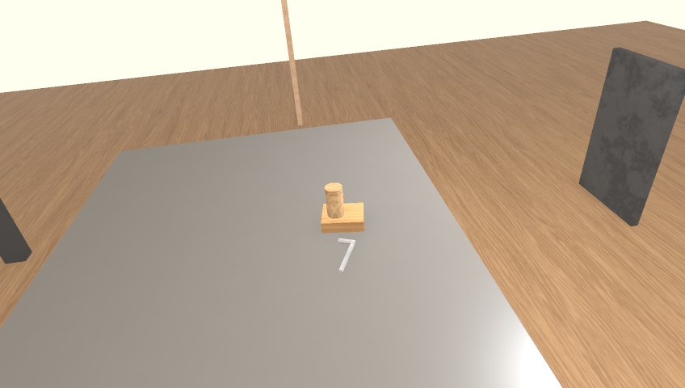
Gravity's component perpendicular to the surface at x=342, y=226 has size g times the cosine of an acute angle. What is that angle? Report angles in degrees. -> 88
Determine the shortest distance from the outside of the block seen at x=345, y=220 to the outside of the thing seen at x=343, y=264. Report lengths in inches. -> 1
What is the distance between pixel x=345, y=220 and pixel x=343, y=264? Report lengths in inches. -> 4
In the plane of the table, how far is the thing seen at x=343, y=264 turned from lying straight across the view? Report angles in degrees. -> 73
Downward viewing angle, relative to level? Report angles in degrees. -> 32
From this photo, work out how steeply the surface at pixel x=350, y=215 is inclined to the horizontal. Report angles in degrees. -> 0
